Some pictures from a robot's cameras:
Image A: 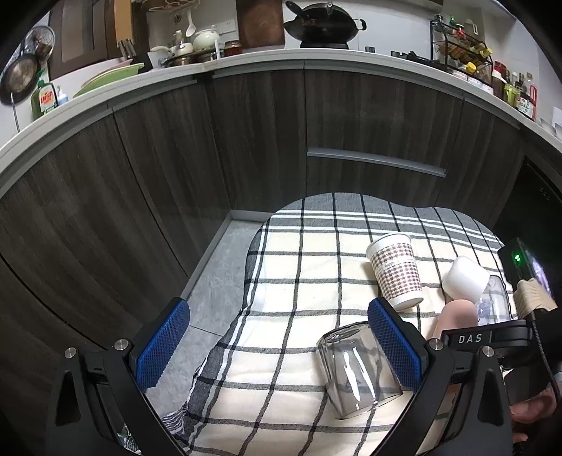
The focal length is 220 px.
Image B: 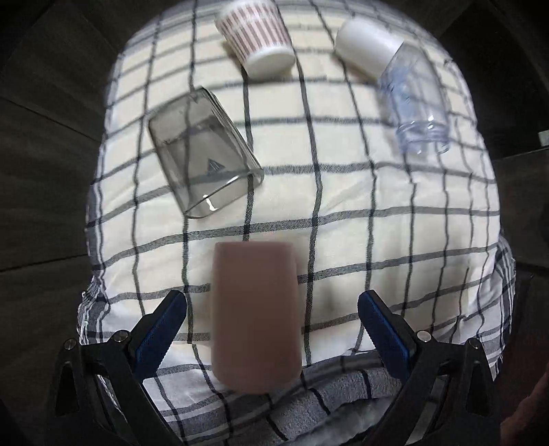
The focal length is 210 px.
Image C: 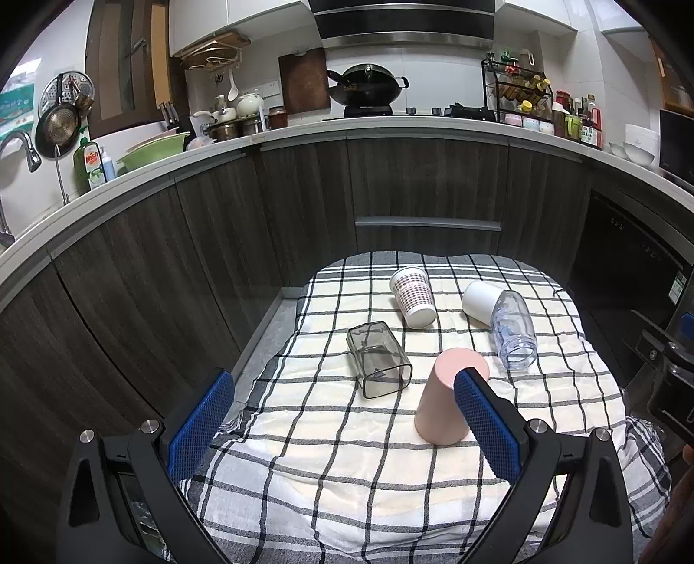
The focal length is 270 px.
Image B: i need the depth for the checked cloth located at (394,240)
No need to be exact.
19 cm
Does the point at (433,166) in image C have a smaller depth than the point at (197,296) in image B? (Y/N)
N
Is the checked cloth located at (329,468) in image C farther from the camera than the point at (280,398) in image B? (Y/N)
Y
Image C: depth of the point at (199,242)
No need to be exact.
71 cm
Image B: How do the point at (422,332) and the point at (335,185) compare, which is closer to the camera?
the point at (422,332)
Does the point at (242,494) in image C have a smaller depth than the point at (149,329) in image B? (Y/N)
N
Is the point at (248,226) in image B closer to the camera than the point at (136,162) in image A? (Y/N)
Y
